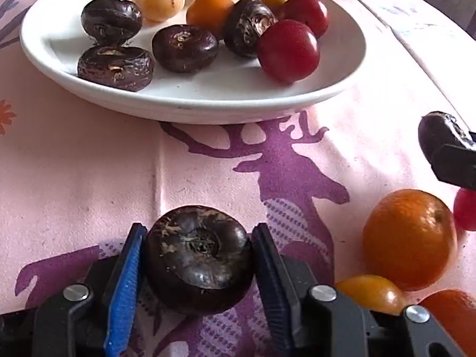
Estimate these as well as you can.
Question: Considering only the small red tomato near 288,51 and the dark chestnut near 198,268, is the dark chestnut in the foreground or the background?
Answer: The foreground.

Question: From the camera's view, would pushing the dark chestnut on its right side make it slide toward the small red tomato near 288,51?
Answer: No.

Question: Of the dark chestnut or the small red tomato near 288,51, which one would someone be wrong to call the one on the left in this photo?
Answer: The small red tomato.

